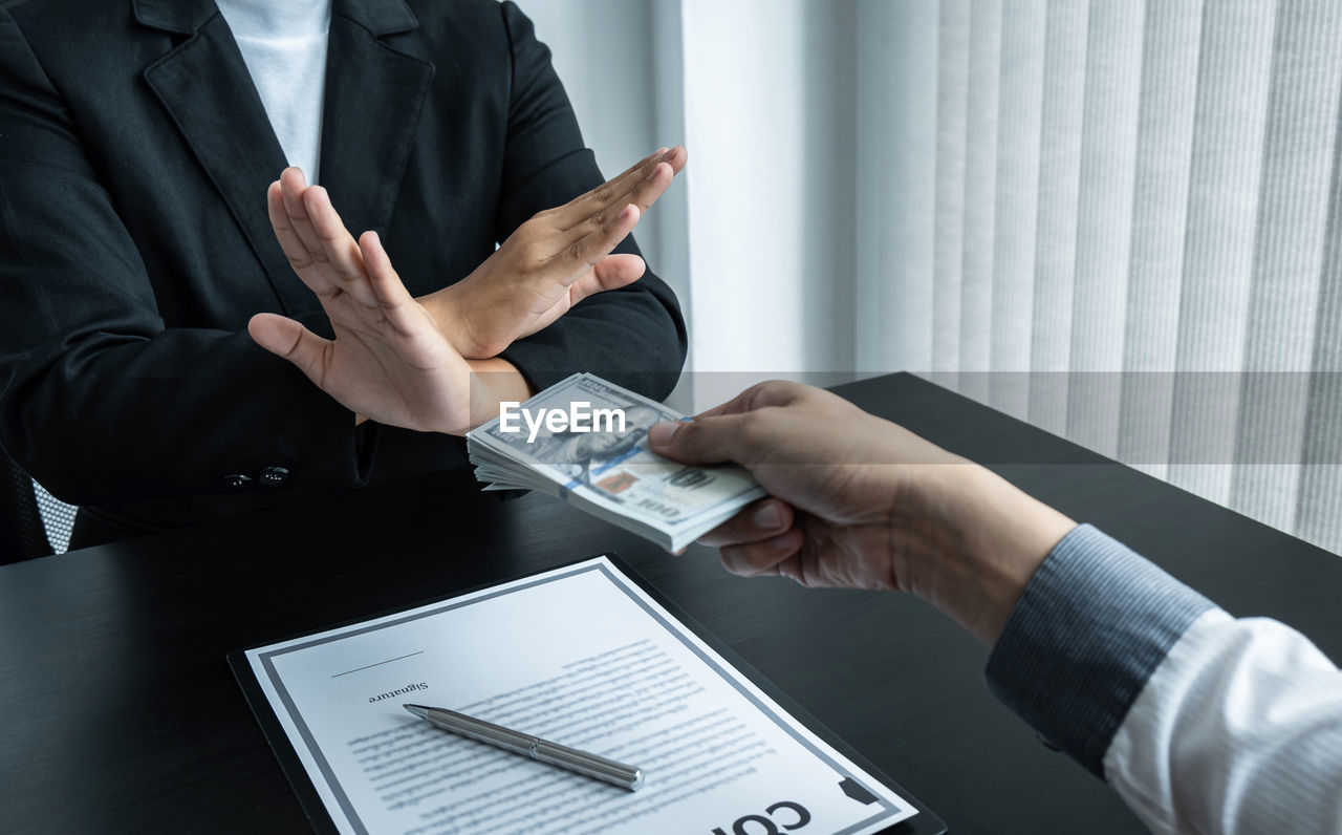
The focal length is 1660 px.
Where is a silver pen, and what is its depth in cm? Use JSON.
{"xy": [531, 745], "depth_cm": 72.2}
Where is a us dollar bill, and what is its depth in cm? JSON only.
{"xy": [605, 462], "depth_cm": 82.2}
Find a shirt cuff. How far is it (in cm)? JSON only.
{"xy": [1088, 641], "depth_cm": 66.6}
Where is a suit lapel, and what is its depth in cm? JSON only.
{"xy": [229, 140], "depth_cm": 115.2}
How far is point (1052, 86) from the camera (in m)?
1.524
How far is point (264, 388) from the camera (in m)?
1.021
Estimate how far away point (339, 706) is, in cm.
76.4
